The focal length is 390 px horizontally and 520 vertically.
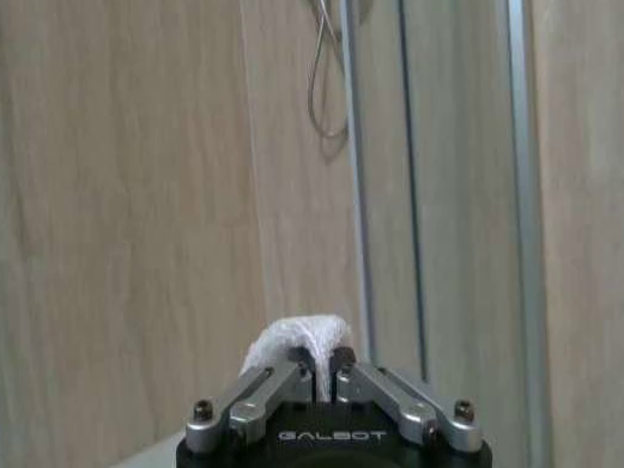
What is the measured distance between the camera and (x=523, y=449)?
2.281 ft

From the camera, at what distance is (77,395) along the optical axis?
89.7 cm

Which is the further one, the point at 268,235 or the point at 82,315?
the point at 268,235

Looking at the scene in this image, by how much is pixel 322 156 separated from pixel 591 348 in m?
0.656

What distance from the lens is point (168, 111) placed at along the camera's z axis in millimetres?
1063

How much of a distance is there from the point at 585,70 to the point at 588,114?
55 mm

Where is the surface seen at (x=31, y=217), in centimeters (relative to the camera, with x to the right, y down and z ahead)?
(-62.6, -2.8, 84.5)

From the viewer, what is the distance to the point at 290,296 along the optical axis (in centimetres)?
116.7

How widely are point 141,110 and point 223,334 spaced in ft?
1.735

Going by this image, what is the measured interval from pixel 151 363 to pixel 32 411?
266 millimetres

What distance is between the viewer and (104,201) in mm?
948

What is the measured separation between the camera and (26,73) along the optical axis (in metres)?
0.843

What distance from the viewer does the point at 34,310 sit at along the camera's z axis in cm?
84.5

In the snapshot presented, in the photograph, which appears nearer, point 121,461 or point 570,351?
point 570,351

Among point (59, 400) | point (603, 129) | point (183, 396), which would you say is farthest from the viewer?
point (183, 396)

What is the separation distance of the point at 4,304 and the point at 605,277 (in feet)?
3.780

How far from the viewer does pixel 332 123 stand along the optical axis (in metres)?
1.018

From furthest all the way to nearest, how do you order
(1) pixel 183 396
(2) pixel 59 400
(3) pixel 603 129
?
(1) pixel 183 396
(2) pixel 59 400
(3) pixel 603 129

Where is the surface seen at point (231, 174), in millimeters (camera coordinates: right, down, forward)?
(-248, -138, 1197)

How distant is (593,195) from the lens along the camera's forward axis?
2.143ft

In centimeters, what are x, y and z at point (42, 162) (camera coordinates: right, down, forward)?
(-61.2, -12.2, 86.1)

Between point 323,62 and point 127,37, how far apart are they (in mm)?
514
